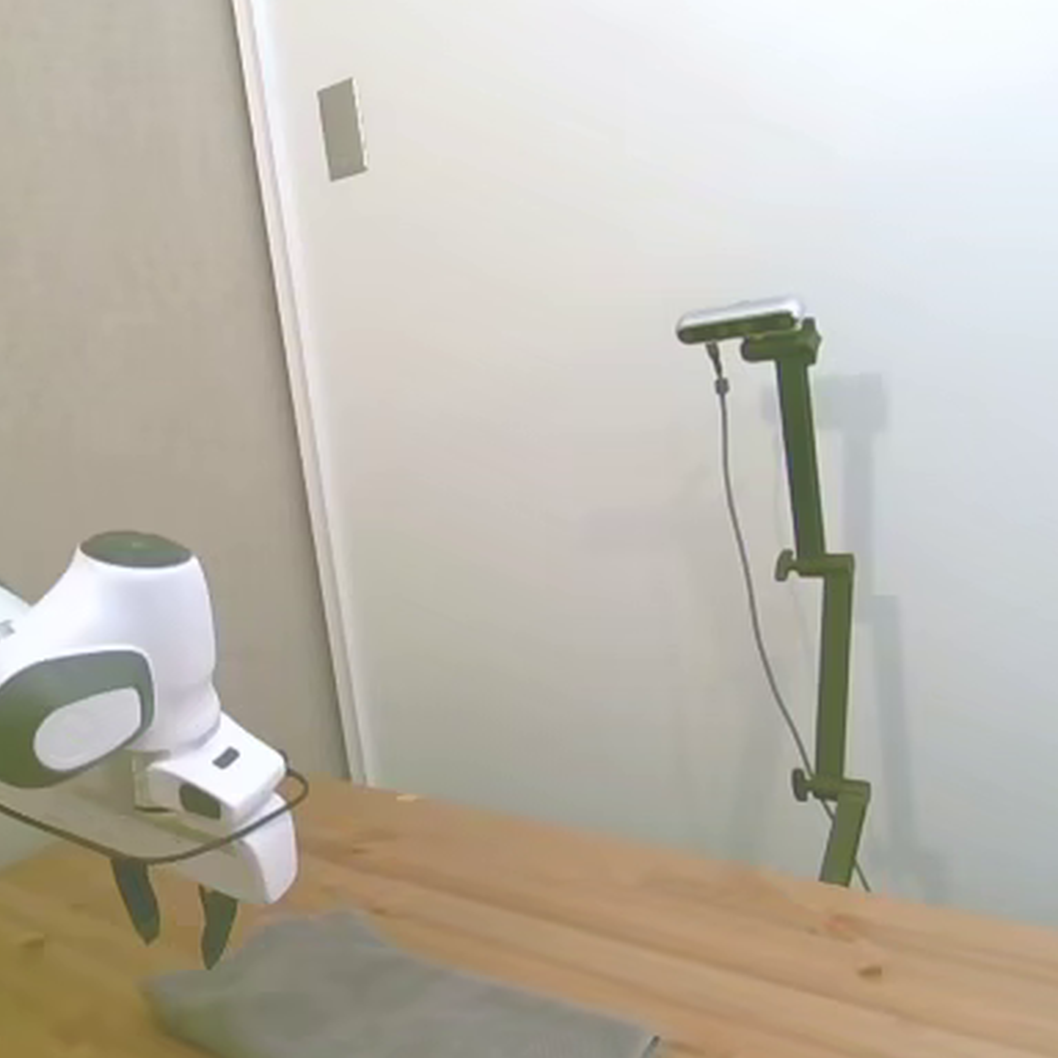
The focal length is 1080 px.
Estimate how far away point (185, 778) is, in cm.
70.7
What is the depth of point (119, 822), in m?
0.79
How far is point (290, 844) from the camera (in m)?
0.75
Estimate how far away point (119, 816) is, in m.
0.78
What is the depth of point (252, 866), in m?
0.73
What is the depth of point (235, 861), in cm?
74.3
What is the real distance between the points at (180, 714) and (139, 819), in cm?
11.5
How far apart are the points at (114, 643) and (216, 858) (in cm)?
18.7
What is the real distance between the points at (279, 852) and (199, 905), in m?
0.10
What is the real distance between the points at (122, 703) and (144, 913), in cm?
25.8
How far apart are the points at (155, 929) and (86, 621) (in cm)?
32.1
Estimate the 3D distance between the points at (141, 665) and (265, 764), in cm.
12.5
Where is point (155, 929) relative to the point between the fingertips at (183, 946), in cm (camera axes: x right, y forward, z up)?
-2.3, 0.6, 1.1
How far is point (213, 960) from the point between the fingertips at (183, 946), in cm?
3.8
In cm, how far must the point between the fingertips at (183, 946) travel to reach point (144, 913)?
4.2
